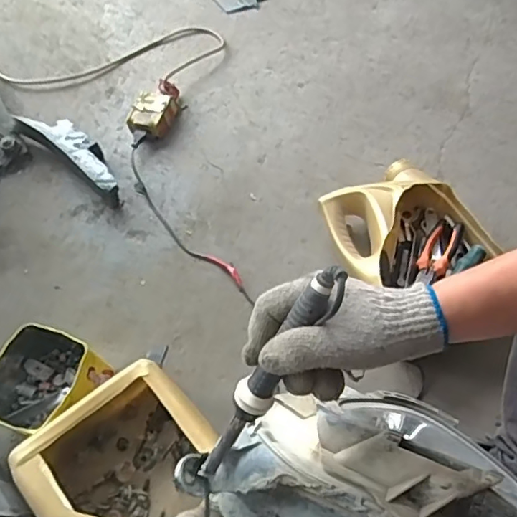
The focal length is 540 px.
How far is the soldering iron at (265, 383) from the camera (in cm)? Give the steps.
Edge pixels: (342, 269), (198, 474)
Physical size across the view: about 18.8 cm
Size in pixels = sqrt((342 - 198)^2 + (474 - 269)^2) = 251 px
Depth = focal length * physical size / size in pixels = 540 * 18.8 / 251 = 40.4 cm
